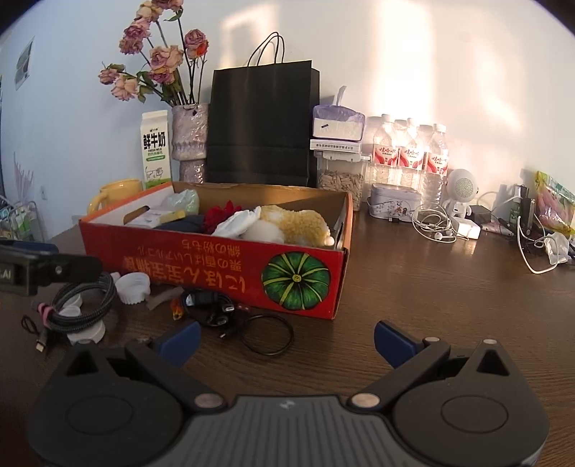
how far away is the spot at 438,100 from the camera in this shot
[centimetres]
48cm
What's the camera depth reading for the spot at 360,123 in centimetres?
46cm
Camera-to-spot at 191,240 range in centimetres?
23cm
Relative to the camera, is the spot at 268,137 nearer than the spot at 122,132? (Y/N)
Y
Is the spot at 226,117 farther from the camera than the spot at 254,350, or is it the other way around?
The spot at 226,117
